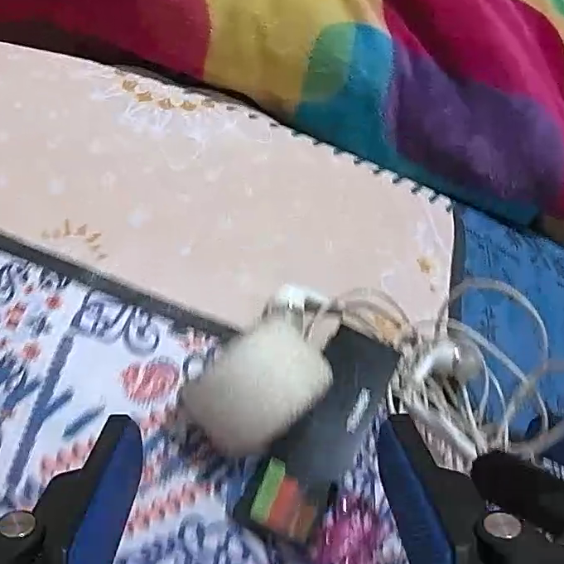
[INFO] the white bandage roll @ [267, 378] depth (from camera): 5.0 inches
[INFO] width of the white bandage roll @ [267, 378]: 1.4 inches
